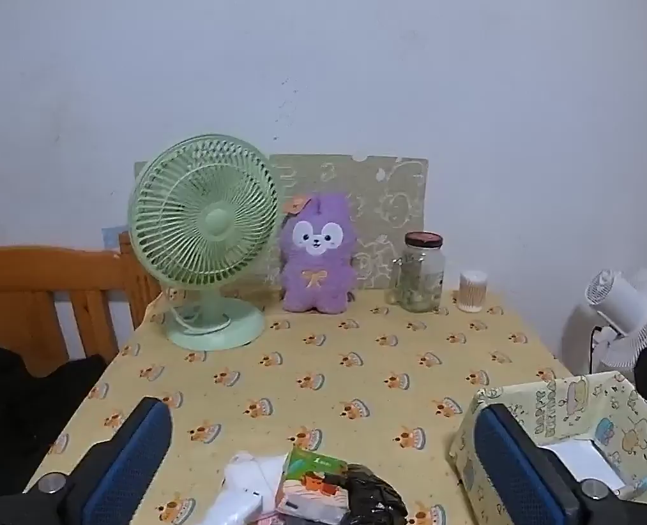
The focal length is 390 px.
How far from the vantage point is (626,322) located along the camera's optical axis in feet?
2.241

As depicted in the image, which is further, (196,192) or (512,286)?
(512,286)

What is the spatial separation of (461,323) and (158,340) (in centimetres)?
53.3

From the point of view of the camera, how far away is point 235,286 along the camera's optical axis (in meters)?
0.810

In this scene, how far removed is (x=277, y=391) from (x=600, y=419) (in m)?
0.409

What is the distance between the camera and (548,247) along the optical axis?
32.48 inches

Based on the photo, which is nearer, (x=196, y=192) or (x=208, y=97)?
(x=196, y=192)

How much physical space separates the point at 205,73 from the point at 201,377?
56.3cm

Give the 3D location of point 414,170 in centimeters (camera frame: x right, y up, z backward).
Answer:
(18.2, 18.7, -76.7)

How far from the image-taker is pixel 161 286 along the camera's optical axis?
0.814 meters

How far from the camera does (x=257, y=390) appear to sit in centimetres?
49.2

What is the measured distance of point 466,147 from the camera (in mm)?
753

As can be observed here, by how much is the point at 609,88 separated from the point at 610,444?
2.744ft

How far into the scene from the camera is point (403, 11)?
0.661 metres

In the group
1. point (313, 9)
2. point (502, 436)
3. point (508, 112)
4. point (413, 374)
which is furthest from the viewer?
point (508, 112)

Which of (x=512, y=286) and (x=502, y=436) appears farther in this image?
(x=512, y=286)

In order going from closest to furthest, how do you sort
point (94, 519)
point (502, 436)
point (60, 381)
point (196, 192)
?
point (94, 519) → point (502, 436) → point (196, 192) → point (60, 381)

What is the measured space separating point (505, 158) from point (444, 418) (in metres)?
0.582

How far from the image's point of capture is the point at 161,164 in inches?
17.67

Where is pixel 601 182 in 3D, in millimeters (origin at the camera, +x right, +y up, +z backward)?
(682, 210, -779)

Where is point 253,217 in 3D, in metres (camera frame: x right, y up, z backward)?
(-0.095, 0.062, -0.534)

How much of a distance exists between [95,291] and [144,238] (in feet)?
1.397

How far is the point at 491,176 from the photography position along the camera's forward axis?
0.773 m
